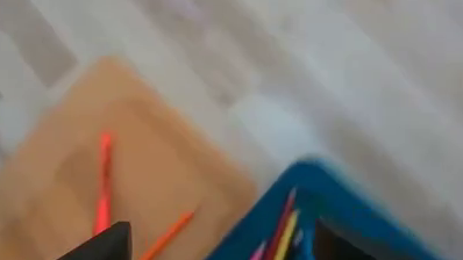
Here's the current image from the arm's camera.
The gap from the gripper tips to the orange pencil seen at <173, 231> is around 255 mm.
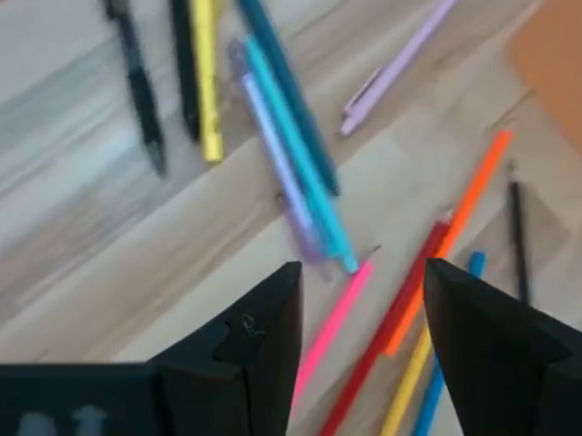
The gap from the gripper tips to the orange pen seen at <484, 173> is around 189 mm.
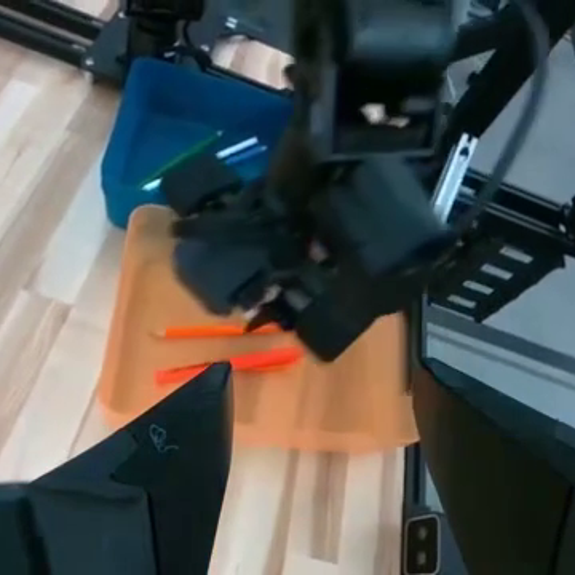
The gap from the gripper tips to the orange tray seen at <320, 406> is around 368 mm.
